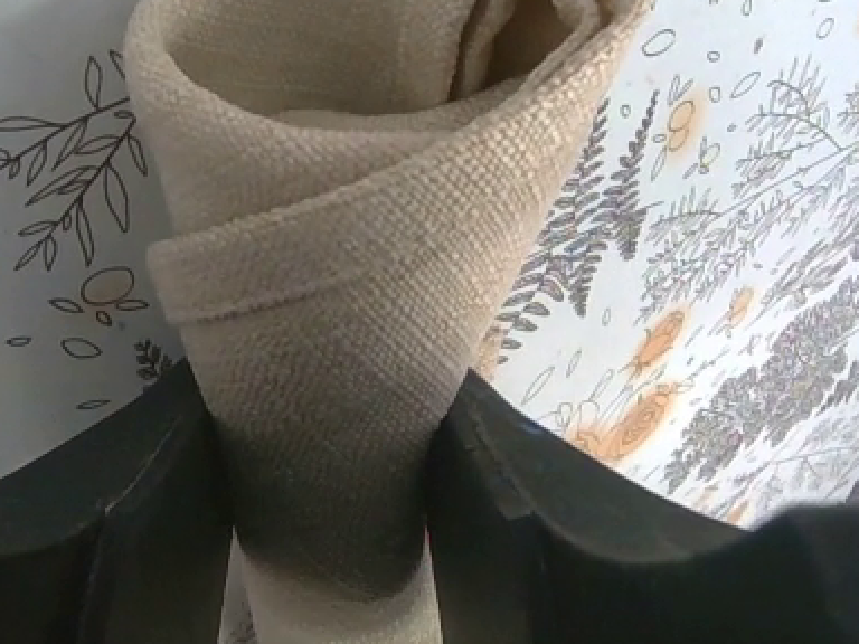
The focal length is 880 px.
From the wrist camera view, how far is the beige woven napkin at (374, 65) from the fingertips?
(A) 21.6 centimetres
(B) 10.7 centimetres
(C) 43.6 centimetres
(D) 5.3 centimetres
(D) 5.3 centimetres
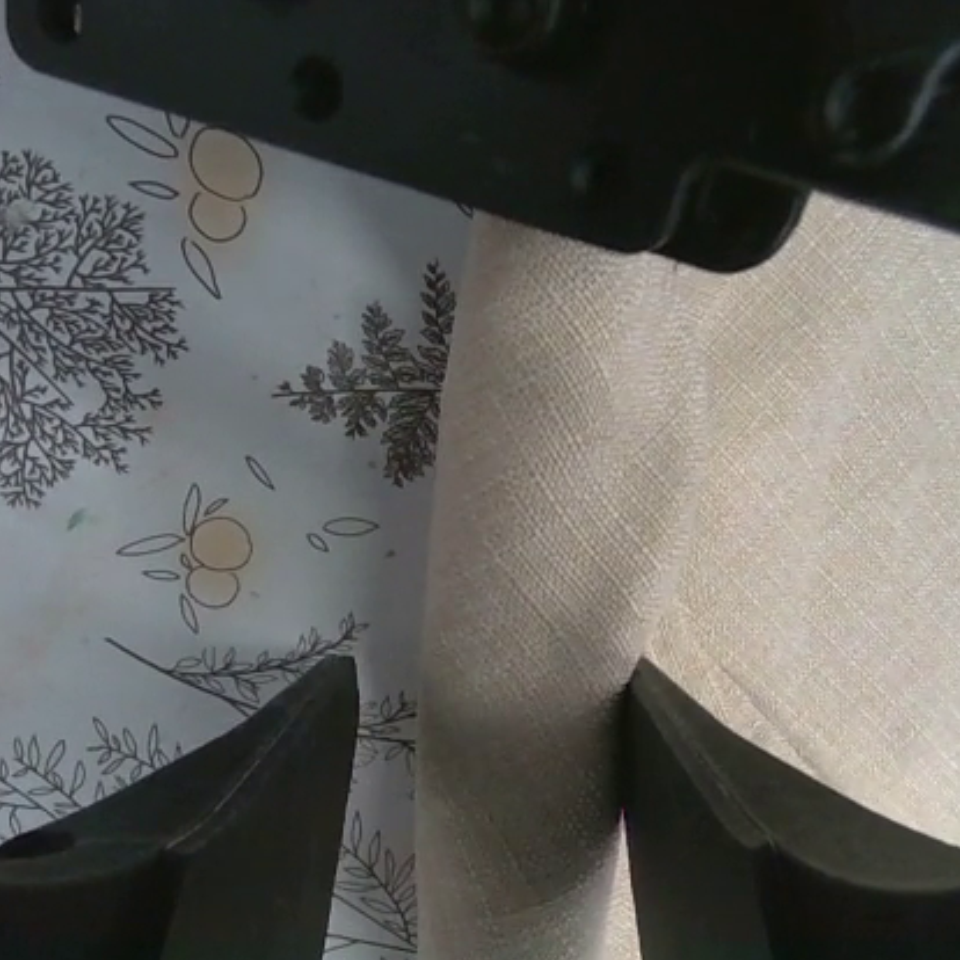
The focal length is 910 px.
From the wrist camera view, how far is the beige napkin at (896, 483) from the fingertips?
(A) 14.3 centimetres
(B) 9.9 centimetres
(B) 9.9 centimetres
